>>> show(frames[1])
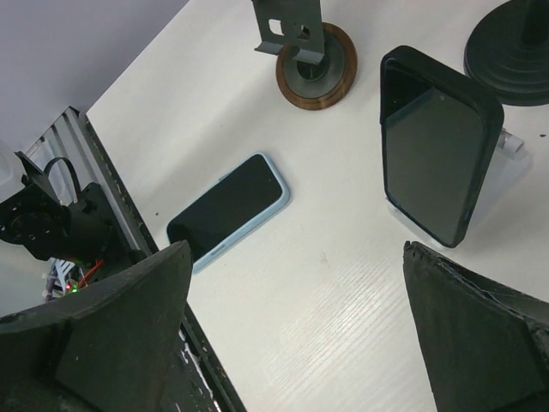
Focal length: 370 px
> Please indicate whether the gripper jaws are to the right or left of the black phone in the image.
left
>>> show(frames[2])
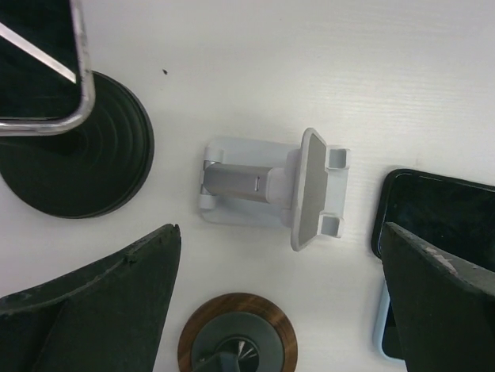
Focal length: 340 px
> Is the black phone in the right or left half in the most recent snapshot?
right
